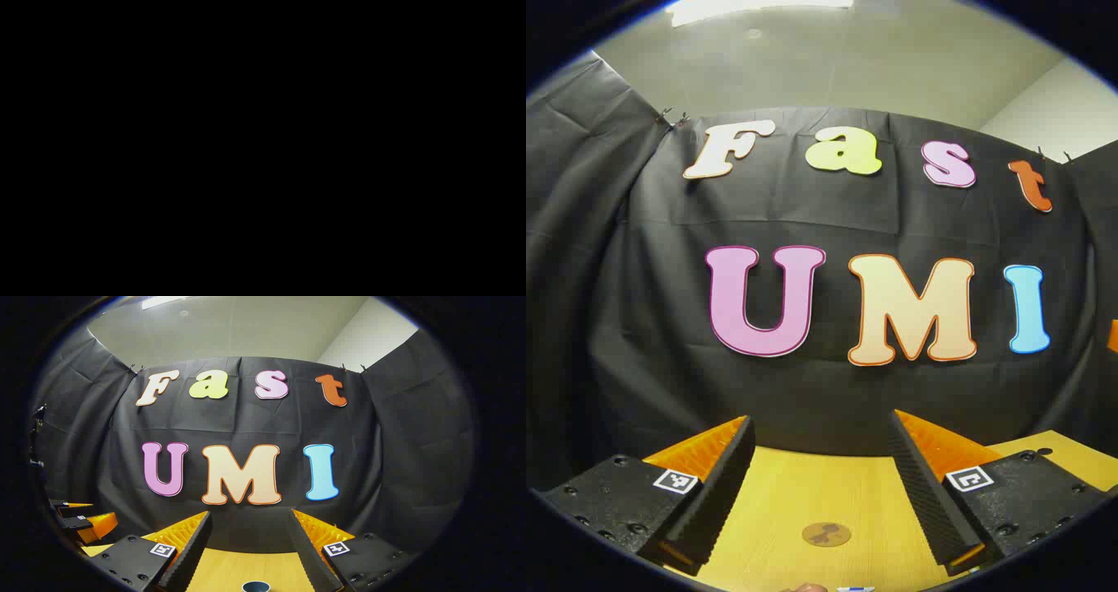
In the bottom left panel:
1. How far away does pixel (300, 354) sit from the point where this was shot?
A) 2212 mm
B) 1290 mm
A
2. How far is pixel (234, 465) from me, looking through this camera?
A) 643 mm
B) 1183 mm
A
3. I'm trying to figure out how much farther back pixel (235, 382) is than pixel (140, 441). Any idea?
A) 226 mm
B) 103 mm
A
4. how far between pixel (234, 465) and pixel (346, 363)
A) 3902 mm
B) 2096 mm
B
